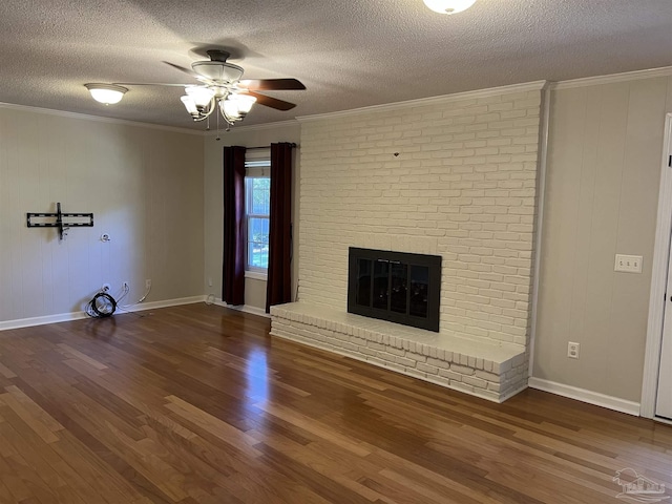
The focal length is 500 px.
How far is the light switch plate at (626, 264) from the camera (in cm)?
341.4
